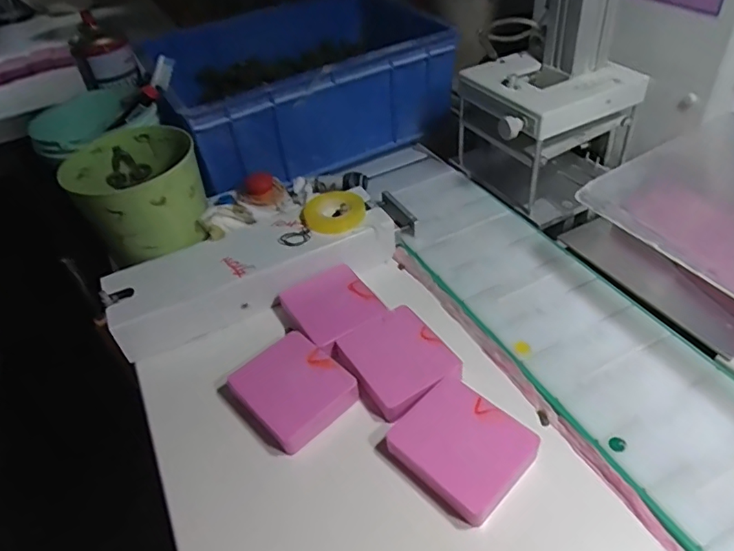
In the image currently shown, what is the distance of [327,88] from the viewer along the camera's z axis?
57.6 centimetres

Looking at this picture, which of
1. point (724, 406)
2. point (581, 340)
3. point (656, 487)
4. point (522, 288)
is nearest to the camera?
point (656, 487)

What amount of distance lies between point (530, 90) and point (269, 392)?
1.204ft

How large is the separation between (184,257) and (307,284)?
11.5cm

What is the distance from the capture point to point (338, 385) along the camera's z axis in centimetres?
38.1

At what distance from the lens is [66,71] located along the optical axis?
968 millimetres

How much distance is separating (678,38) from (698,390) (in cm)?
31.9

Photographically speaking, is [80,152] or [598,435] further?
[80,152]

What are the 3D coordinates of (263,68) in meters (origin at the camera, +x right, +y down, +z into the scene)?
(-0.151, -0.302, 0.777)

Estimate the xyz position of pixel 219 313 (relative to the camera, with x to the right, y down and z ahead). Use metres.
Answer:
(-0.128, 0.033, 0.459)

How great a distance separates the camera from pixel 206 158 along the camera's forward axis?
56.5 cm

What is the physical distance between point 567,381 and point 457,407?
0.087 m

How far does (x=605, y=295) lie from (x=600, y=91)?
0.192 meters

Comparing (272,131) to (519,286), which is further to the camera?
(272,131)

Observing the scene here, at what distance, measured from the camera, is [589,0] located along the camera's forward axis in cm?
47.5

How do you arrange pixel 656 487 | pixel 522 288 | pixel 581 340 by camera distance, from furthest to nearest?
1. pixel 522 288
2. pixel 581 340
3. pixel 656 487

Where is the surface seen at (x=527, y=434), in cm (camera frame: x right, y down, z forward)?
(10.4, 10.3, 34.4)

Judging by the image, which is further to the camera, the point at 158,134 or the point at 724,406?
the point at 158,134

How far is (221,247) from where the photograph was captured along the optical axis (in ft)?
1.599

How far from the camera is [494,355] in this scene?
1.361 ft

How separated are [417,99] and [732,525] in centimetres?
51.8

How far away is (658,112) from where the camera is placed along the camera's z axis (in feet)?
1.719

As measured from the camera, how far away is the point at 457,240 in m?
0.517
